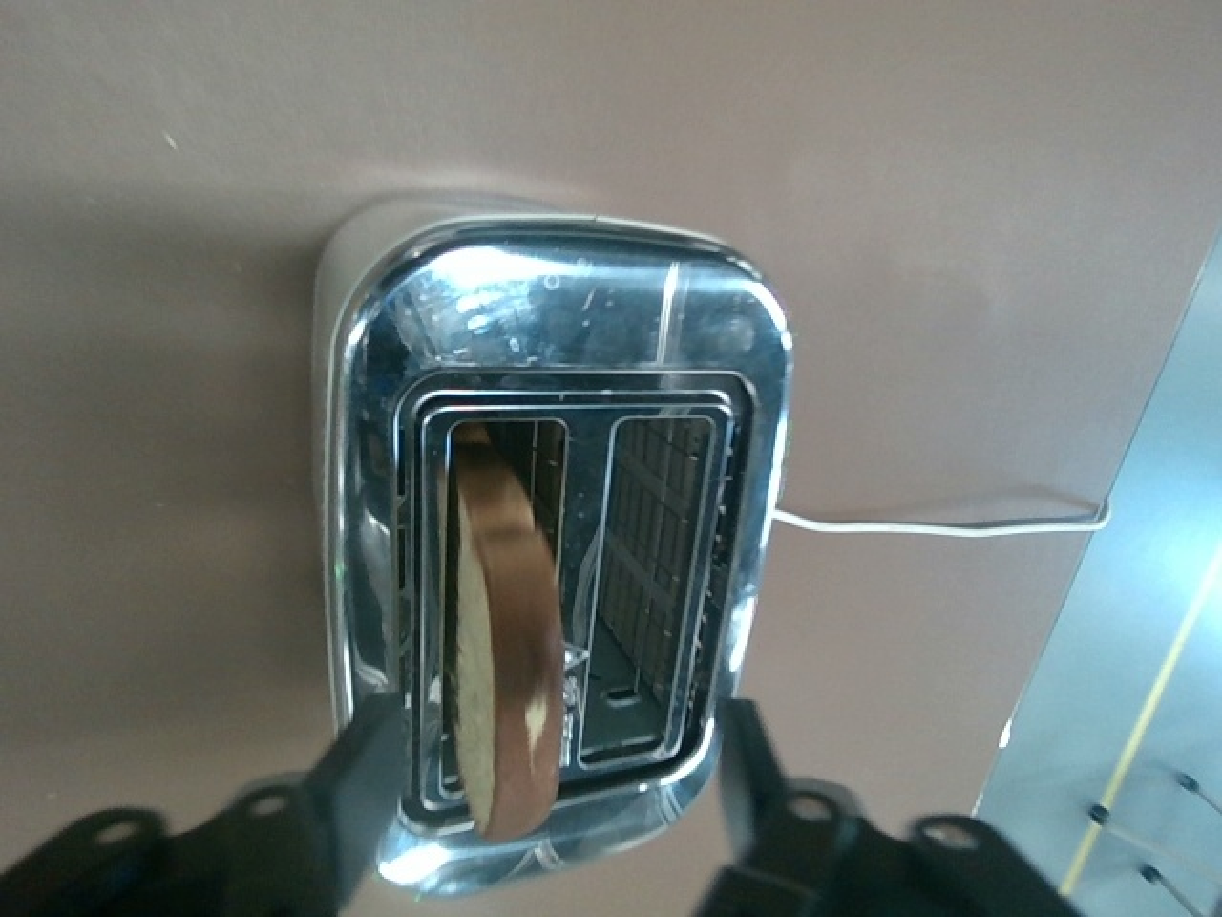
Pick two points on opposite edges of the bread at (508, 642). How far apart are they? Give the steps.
Real size: about 10.3 cm
Edges: (508, 465), (508, 841)
Size in pixels = 841 - 465 = 376 px
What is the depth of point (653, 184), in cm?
40.4
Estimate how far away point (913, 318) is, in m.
0.506
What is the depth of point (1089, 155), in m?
0.513
